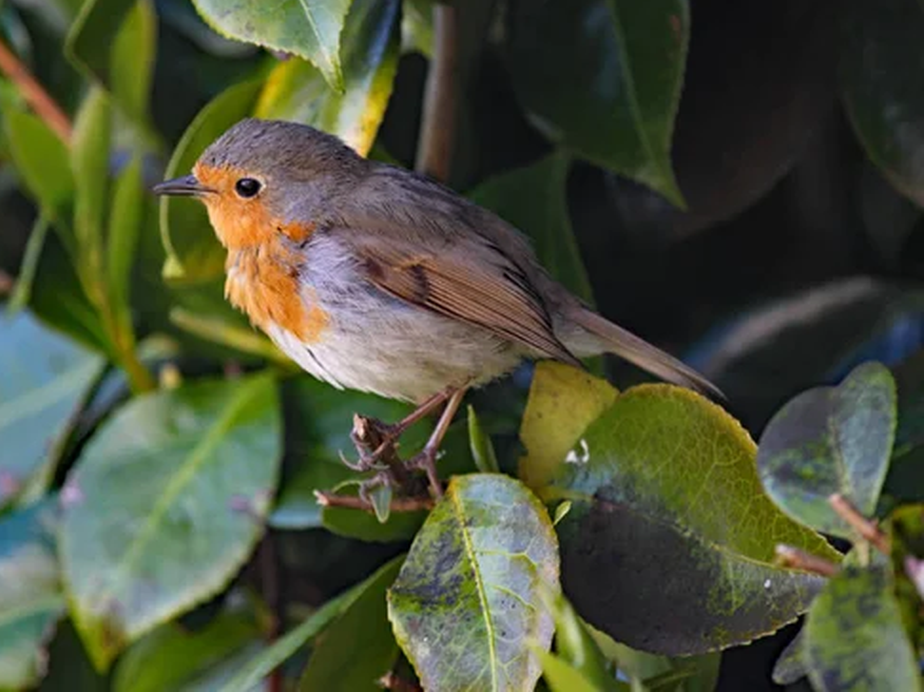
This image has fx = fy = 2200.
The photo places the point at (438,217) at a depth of 51cm.
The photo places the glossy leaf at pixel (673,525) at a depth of 42cm.
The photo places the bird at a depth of 52cm.
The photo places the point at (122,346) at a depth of 56cm.
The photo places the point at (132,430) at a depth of 53cm.
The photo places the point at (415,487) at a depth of 45cm.
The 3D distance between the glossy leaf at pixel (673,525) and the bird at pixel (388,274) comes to 12cm.
